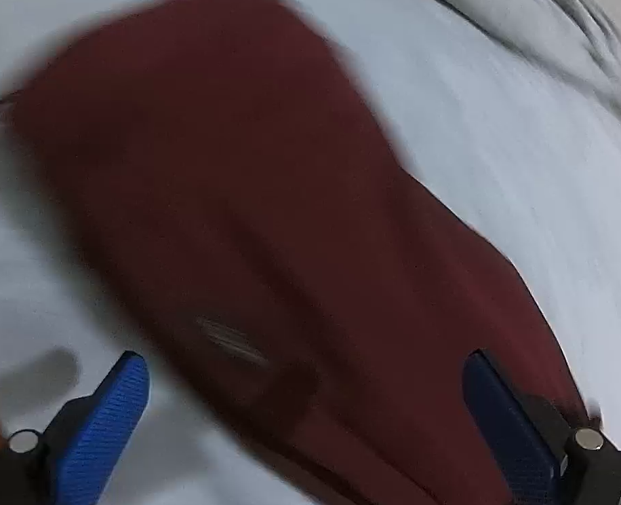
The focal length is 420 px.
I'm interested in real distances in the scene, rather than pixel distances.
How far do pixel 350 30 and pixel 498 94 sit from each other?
26.3 cm

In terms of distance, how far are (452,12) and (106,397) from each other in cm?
64.6

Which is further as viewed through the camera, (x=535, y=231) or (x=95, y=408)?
(x=535, y=231)

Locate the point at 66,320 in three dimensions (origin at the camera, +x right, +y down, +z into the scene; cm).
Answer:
(-9.8, 2.8, 14.8)

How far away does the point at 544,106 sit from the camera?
1.950 ft

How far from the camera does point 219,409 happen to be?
165mm

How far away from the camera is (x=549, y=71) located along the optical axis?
719mm

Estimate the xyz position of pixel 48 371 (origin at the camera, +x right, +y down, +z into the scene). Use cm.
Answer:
(-10.2, 4.7, 13.6)

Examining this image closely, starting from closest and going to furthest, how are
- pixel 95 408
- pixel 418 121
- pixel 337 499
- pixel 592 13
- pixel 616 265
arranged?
pixel 95 408 → pixel 337 499 → pixel 418 121 → pixel 616 265 → pixel 592 13

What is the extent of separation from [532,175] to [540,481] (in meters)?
0.45

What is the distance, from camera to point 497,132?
43.0 cm

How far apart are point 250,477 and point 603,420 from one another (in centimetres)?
39.3

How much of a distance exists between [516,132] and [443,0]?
23.4 centimetres

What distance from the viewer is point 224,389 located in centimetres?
16.5

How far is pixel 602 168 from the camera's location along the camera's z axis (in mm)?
682

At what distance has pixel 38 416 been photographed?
0.13 meters

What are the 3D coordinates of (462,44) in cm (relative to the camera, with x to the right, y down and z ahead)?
(20.4, -27.6, 48.8)

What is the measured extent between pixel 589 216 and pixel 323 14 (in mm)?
471

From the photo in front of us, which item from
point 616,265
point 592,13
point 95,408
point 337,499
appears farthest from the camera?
point 592,13

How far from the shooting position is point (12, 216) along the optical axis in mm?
148

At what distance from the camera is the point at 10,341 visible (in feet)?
0.43

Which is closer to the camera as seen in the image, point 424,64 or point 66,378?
point 66,378

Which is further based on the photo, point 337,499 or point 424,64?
point 424,64
